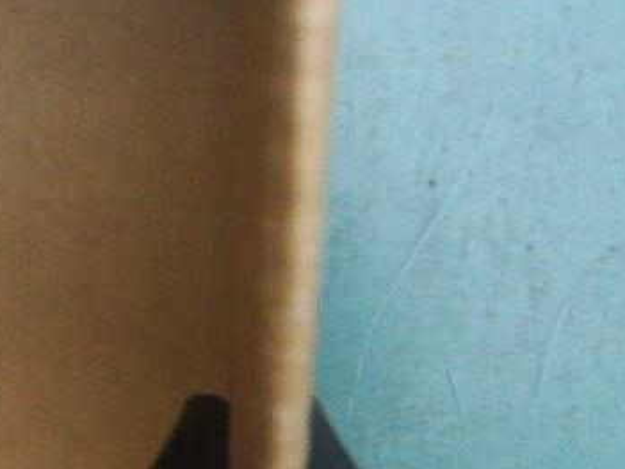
So how far away from us is the spot at [556, 264] in this picture? Round it. -> ~24 cm.
How far does the spot at [481, 173] lie from the point of view of this shot? Round it. -> ~24 cm.
Camera-to-spot at [358, 368] range? Round it. -> ~24 cm.
Please report the distance between the lens and the spot at [348, 9]. Round it. -> ~23 cm.
Could you tell me how far apart the spot at [348, 9] and the spot at [413, 168] really are? Round it. -> ~5 cm.
